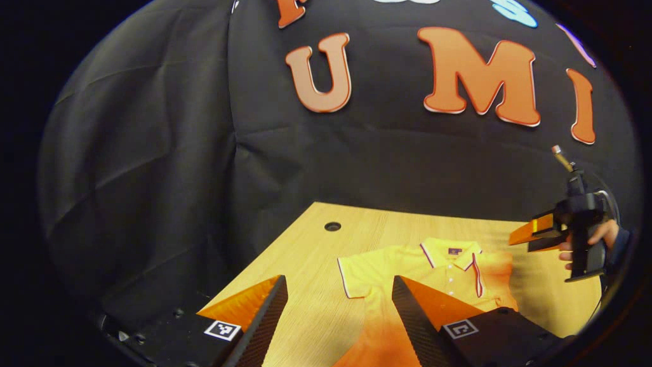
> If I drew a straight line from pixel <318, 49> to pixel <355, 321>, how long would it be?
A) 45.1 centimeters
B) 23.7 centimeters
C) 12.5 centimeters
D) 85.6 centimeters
D) 85.6 centimeters
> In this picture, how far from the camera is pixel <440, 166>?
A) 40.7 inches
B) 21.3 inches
B) 21.3 inches
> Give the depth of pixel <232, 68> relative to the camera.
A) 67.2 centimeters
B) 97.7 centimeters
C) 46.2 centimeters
A) 67.2 centimeters
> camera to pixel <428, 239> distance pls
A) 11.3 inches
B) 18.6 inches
B) 18.6 inches
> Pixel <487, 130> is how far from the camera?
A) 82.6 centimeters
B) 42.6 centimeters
B) 42.6 centimeters
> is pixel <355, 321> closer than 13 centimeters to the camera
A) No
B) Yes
A) No
